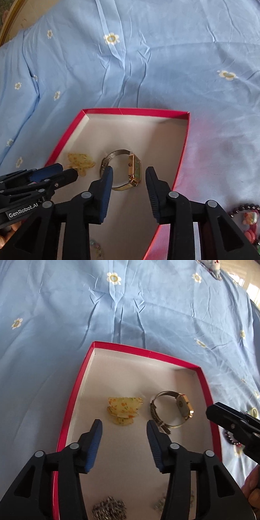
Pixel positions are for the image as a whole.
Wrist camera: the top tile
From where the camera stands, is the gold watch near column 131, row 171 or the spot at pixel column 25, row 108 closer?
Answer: The gold watch near column 131, row 171.
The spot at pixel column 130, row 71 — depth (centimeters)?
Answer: Roughly 34.7cm.
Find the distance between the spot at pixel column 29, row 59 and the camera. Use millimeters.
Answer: Roughly 513mm.
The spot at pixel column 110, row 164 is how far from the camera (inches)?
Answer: Roughly 7.3in.
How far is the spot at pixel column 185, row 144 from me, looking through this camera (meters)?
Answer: Roughly 0.138m.
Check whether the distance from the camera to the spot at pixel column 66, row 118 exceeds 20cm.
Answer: Yes.
